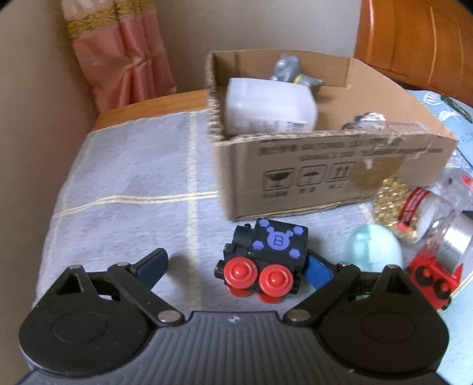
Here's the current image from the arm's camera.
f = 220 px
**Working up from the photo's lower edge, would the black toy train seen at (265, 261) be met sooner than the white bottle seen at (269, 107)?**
yes

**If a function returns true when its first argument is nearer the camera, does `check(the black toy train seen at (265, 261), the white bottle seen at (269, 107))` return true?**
yes

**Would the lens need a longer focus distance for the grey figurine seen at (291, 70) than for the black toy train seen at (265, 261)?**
yes

